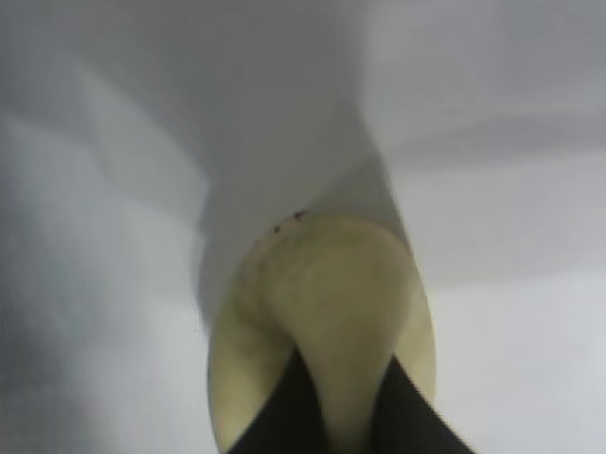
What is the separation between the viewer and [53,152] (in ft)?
0.464

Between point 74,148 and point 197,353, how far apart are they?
2.20 inches

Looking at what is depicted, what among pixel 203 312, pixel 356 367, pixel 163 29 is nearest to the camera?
pixel 356 367

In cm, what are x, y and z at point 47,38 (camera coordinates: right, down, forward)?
(-5.0, -3.7, 13.0)

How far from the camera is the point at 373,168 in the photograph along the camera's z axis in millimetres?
130

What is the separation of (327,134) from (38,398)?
109mm

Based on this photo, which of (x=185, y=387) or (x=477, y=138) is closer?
(x=477, y=138)

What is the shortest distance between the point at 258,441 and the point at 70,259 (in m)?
0.087

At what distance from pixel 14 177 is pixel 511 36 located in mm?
108

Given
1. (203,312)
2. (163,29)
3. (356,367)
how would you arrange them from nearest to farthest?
(356,367)
(163,29)
(203,312)

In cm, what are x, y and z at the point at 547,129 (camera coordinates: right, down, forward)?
(4.6, -1.8, 12.1)

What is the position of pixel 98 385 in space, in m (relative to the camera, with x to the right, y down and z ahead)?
(-0.052, 0.040, 0.170)

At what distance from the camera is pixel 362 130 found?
127 millimetres

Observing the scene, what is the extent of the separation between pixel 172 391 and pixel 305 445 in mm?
91

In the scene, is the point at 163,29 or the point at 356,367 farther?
the point at 163,29

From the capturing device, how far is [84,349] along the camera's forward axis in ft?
0.541

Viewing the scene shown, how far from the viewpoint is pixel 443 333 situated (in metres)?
0.144

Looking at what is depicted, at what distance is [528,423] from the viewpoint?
151 millimetres

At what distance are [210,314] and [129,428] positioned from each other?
0.149 feet

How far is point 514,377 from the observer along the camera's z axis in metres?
0.146

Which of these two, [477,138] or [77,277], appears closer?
[477,138]

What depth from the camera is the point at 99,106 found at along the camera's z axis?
135 mm

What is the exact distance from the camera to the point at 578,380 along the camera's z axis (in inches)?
5.67
